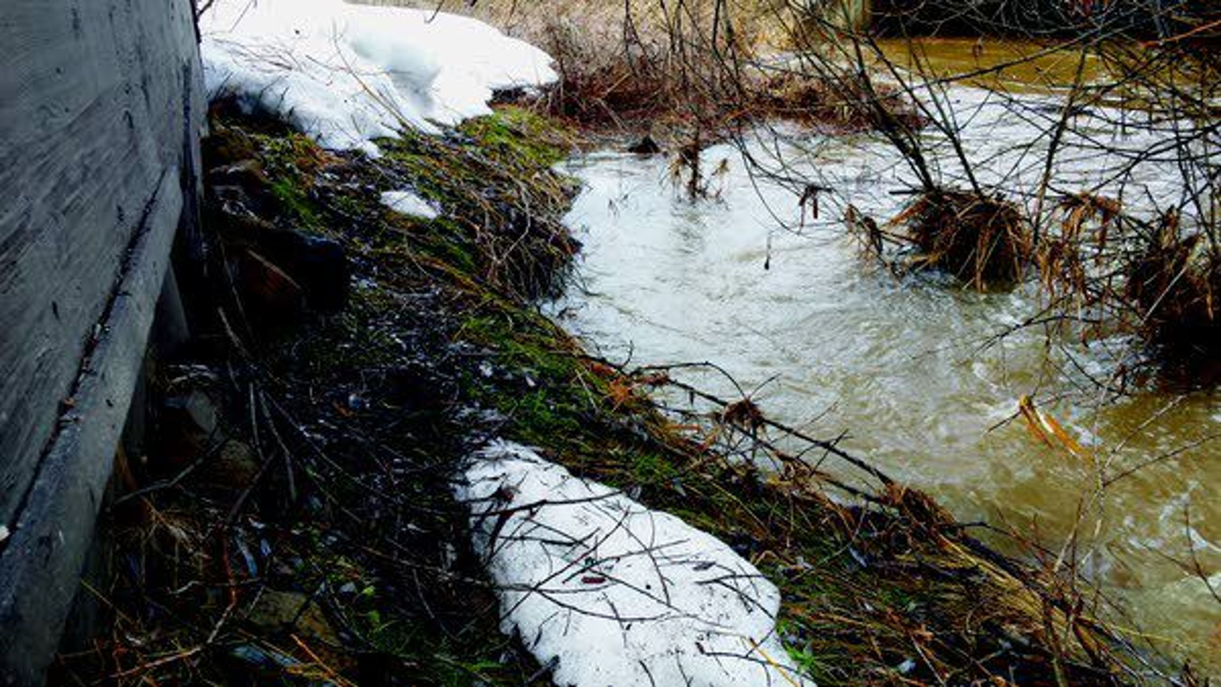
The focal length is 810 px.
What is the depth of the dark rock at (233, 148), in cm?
365.8
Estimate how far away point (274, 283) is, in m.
2.590
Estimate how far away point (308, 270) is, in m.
2.824
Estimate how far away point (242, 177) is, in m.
3.430
